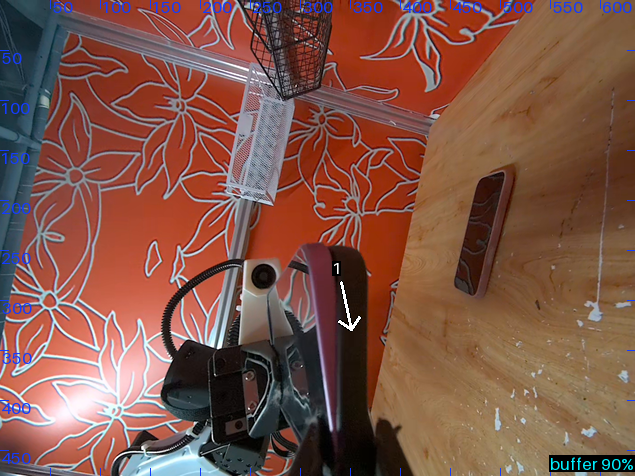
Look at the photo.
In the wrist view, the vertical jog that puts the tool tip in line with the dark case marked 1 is 3.2 centimetres up.
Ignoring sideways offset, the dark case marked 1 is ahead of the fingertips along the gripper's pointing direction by 0.9 centimetres.
